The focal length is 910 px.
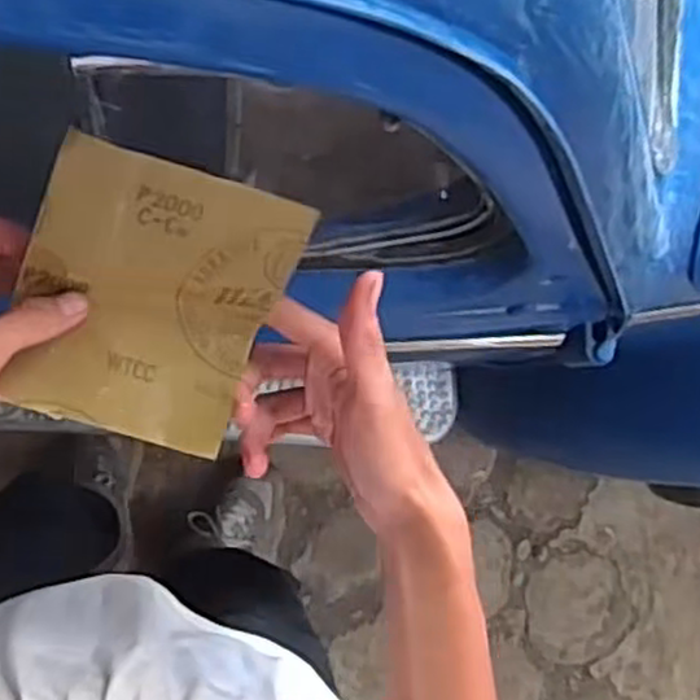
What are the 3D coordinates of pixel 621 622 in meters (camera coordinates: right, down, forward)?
(0.451, 0.455, 1.526)

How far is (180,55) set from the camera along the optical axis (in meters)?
0.572

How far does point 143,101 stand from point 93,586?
574 millimetres

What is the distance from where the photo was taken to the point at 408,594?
1.454ft

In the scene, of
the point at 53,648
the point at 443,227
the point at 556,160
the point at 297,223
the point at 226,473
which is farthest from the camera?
the point at 226,473

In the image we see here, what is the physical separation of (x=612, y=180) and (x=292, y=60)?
20.0cm

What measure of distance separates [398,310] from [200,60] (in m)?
0.235

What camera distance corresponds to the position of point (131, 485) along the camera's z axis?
1424 millimetres

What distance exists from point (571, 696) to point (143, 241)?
1354 millimetres

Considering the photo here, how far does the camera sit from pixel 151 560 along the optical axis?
1.408 m

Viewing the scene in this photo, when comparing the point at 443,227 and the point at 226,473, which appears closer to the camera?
the point at 443,227

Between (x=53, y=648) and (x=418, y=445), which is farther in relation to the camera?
(x=53, y=648)

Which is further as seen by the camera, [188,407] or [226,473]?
[226,473]

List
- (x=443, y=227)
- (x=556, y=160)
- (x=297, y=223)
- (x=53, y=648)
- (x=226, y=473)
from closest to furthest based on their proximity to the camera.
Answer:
(x=297, y=223) → (x=556, y=160) → (x=53, y=648) → (x=443, y=227) → (x=226, y=473)

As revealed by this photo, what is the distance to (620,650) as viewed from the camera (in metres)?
1.518

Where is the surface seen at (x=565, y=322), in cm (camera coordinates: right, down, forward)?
(18.1, -2.2, 79.2)

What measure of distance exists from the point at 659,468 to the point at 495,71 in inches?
44.14

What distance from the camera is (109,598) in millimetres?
568

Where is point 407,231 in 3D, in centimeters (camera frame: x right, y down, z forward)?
(3.9, -8.1, 64.2)

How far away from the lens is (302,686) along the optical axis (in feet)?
1.893

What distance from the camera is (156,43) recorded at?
569 millimetres

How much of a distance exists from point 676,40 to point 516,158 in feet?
0.585

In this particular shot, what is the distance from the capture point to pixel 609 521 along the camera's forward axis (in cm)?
156.2
